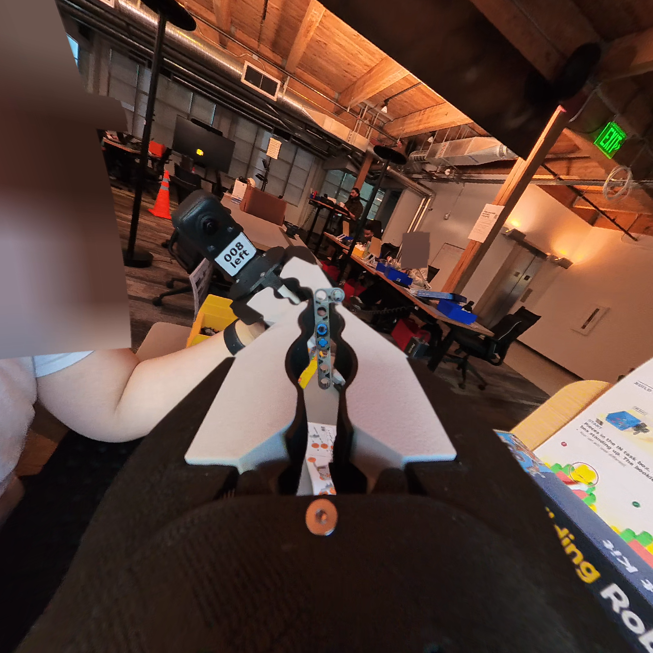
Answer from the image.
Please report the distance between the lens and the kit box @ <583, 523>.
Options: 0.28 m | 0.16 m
0.28 m
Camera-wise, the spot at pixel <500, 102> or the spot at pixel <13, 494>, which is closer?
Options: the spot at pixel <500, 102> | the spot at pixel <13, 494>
the spot at pixel <13, 494>
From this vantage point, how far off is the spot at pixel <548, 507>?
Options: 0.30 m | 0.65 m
0.30 m
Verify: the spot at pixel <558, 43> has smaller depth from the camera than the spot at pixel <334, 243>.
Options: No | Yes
Yes
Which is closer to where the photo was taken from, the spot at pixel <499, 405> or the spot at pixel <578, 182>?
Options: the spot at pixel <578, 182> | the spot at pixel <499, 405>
the spot at pixel <499, 405>
